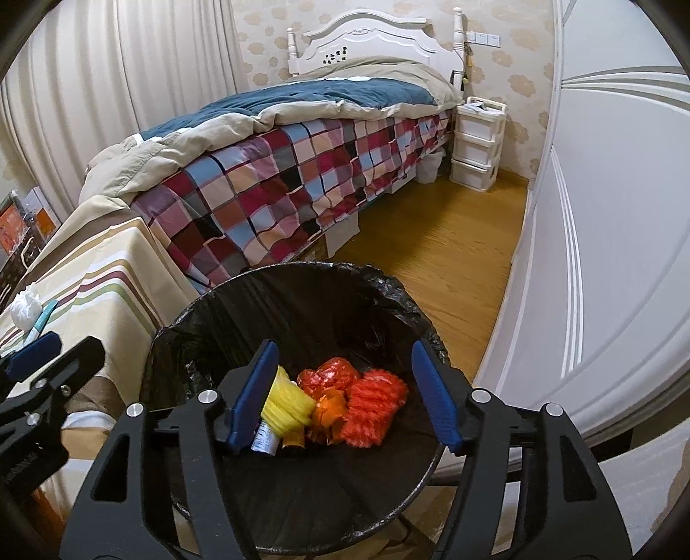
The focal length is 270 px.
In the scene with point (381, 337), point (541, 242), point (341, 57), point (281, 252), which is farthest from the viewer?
point (341, 57)

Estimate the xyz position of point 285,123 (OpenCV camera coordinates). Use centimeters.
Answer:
(-15.0, -38.5, 57.4)

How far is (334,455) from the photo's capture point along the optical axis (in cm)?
21.6

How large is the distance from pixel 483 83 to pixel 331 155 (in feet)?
4.795

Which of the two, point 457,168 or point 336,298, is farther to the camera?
point 457,168

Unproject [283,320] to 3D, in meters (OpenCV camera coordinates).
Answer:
(-0.071, 0.049, 0.298)

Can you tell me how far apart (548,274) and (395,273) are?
706 millimetres

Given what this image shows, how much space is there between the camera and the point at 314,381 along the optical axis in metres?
0.278

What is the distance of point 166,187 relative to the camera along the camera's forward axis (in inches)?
16.00

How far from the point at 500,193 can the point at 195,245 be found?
5.657 feet

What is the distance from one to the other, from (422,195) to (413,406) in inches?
57.09

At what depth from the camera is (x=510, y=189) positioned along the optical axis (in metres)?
1.516

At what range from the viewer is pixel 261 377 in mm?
89

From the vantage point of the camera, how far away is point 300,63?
1.859m

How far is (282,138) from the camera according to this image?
58.1cm

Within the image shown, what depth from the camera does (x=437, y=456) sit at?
0.443ft
